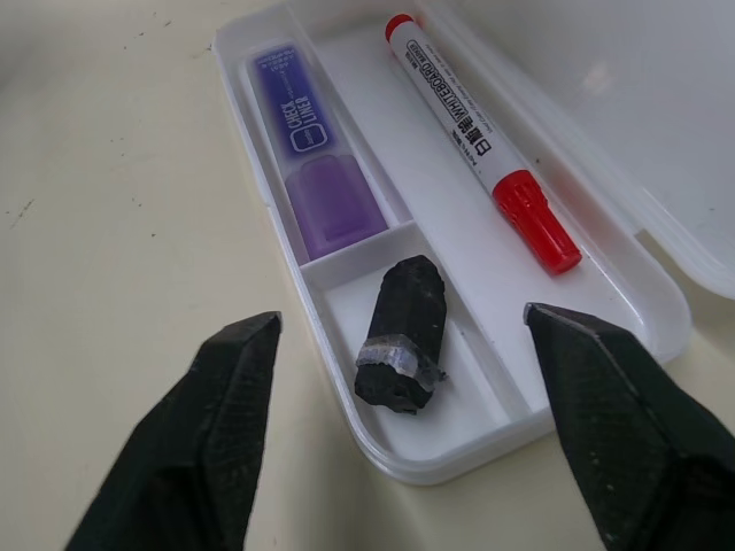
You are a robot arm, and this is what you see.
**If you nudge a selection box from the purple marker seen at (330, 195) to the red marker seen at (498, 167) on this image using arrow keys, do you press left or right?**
right

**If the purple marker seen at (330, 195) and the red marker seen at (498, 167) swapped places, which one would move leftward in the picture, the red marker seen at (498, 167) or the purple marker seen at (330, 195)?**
the red marker

